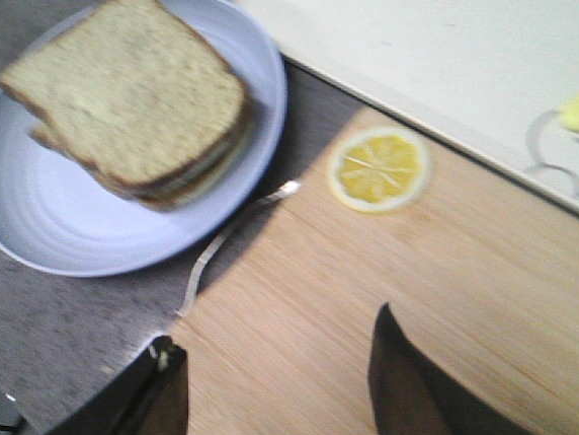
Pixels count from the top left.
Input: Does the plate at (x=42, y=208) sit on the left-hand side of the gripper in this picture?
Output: yes
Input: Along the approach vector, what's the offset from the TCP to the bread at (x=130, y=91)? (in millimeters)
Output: 223
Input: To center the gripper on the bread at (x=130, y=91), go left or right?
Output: left
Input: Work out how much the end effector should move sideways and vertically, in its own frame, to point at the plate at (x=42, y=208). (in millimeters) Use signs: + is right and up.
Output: -164, -39
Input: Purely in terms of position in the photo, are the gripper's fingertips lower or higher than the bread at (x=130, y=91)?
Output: lower
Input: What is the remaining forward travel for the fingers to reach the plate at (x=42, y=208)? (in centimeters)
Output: 24.3
